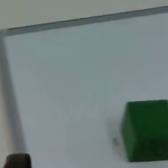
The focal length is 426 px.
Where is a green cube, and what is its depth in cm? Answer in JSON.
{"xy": [149, 130], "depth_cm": 45.5}
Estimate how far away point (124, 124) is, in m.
0.494
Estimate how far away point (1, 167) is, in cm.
48.5
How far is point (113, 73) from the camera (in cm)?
58.9
